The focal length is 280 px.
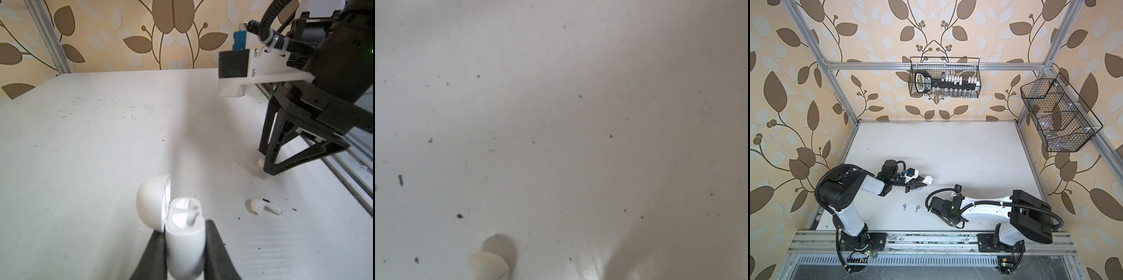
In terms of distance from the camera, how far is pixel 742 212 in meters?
0.081

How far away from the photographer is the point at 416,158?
0.138 meters

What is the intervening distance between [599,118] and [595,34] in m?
0.028

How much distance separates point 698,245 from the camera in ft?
0.288

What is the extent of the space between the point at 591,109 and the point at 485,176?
51 mm

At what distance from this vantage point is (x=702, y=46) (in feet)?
0.289

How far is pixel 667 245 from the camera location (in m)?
0.093

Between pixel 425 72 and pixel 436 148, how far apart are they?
0.093 feet

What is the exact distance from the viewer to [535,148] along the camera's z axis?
115mm

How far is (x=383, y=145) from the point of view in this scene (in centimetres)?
14.5

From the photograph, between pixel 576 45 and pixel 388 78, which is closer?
pixel 576 45

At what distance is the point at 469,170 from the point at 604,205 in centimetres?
5.8

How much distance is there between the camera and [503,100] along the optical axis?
0.120 meters

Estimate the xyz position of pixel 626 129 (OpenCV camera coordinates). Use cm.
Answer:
(2.4, -0.4, 9.9)

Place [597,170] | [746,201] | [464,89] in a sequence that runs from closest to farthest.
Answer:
[746,201] → [597,170] → [464,89]

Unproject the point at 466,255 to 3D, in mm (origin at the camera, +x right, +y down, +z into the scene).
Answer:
(-38, 46, 129)

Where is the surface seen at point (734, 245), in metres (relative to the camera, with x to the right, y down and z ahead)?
(0.060, 0.034, 0.082)

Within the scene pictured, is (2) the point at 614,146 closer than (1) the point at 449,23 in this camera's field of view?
Yes

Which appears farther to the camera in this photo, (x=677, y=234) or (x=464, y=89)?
(x=464, y=89)

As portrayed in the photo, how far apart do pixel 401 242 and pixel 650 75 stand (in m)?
0.127

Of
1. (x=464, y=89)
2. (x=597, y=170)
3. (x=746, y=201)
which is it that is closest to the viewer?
(x=746, y=201)

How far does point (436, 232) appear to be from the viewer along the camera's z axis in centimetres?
13.5

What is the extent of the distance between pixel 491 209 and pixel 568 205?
3.3cm
